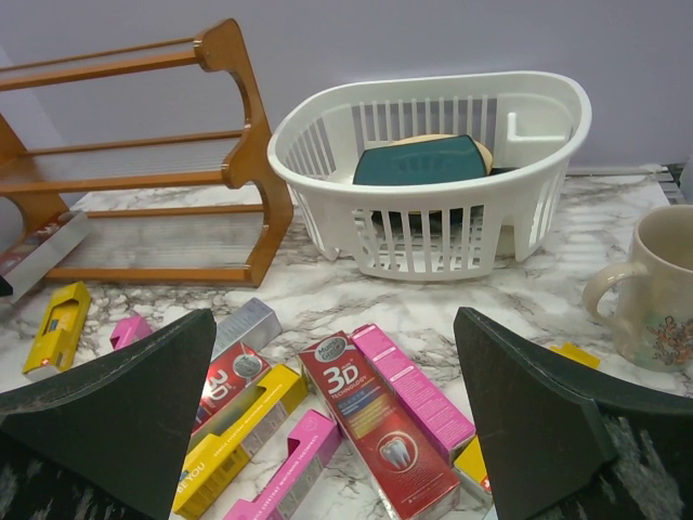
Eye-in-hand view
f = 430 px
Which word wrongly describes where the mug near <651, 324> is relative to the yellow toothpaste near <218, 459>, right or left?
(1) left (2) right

1

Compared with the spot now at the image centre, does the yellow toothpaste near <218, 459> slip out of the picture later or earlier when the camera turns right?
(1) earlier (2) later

1

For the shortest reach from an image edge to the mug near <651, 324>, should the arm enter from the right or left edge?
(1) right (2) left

1

